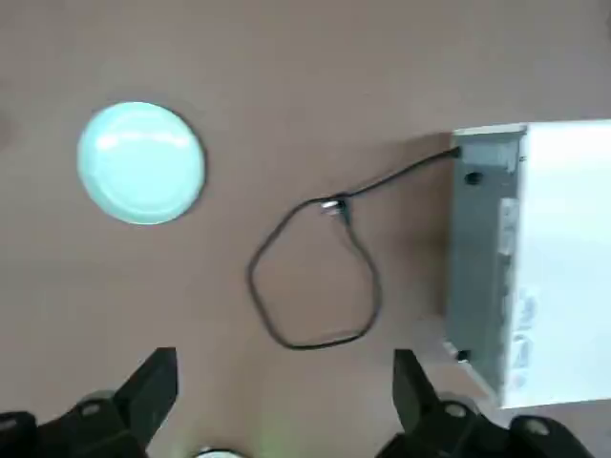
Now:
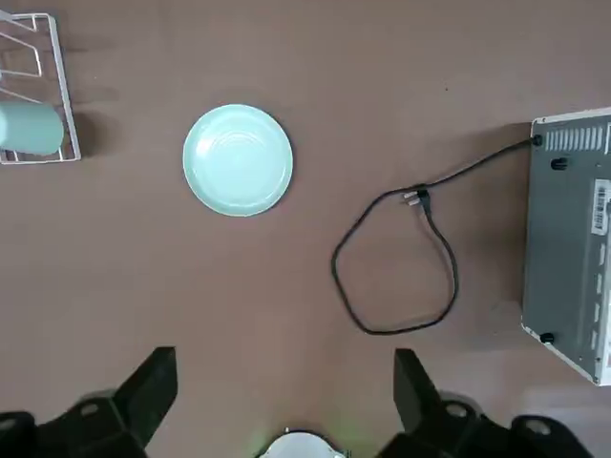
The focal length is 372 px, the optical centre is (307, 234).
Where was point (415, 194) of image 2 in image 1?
[335, 203]
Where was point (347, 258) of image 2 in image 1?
[264, 269]
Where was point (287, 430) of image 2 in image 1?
[207, 449]
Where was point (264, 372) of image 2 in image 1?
[179, 389]
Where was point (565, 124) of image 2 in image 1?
[479, 138]
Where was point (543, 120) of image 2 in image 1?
[462, 132]
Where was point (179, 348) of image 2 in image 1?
[85, 365]
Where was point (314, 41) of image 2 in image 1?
[225, 37]
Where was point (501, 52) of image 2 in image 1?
[422, 58]
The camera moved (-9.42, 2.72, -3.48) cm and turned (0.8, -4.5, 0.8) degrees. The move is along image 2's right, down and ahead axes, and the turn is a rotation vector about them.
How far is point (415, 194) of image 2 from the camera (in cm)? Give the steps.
In image 1: (335, 203)
Lens distortion: small
With the camera's turn undone = (335, 203) rotated by (-0.8, 4.5, -0.8) degrees = (364, 207)
Disparity in x = 364 - 415 = -51 px
Pixels from centre = 364 - 307 = 57 px
Depth = (focal length * move right - pixels from centre * move ahead) / disparity = (372 * (-9.42) - 57 * (-3.48)) / (-51) = (-3504.24 - (-198.36)) / (-51) = -3305.88 / (-51) = 64.8 cm
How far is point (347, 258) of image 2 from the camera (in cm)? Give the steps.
In image 1: (264, 269)
Lens distortion: small
With the camera's turn undone = (264, 269) rotated by (-0.8, 4.5, -0.8) degrees = (294, 274)
Disparity in x = 294 - 347 = -53 px
Pixels from centre = 294 - 307 = -13 px
Depth = (focal length * move right - pixels from centre * move ahead) / disparity = (372 * (-9.42) - (-13) * (-3.48)) / (-53) = (-3504.24 - 45.24) / (-53) = -3549.48 / (-53) = 67.0 cm
